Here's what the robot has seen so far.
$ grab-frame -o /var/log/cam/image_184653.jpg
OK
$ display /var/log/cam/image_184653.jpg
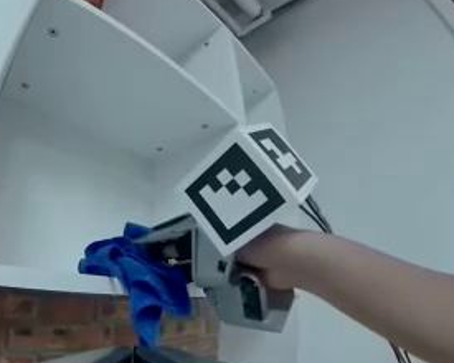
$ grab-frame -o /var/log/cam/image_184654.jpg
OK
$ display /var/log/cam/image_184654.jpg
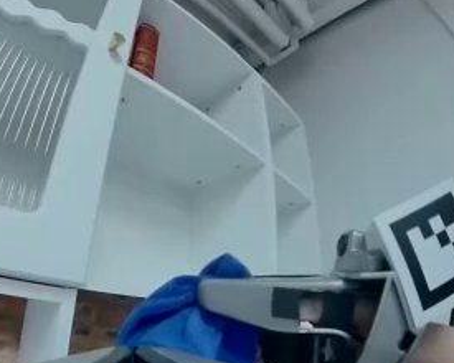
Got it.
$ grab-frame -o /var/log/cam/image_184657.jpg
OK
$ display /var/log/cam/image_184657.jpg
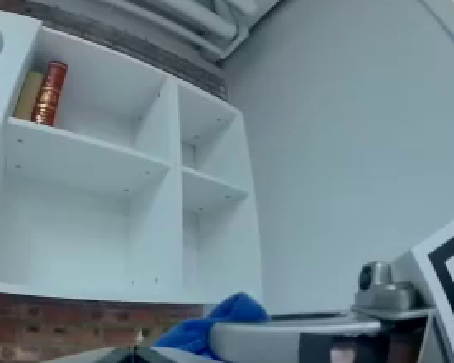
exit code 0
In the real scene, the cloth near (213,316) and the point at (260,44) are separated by 1609mm, point to point.
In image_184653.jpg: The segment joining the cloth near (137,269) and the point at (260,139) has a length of 149mm.
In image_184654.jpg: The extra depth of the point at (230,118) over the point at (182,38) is 131mm.
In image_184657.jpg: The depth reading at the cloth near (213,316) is 166mm.
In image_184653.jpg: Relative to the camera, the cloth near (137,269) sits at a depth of 204mm.
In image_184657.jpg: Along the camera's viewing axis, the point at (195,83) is 1434mm out.
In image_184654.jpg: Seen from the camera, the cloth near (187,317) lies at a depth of 167mm.
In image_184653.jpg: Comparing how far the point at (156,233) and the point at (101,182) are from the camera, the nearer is the point at (156,233).
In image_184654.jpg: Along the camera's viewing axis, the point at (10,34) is 216mm out.
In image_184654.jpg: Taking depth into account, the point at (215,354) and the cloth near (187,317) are 34mm apart.
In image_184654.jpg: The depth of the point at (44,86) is 233mm.
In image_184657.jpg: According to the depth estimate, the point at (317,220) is 1006mm from the camera.
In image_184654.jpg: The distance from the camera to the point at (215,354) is 159mm.
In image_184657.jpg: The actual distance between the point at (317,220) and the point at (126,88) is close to 838mm.
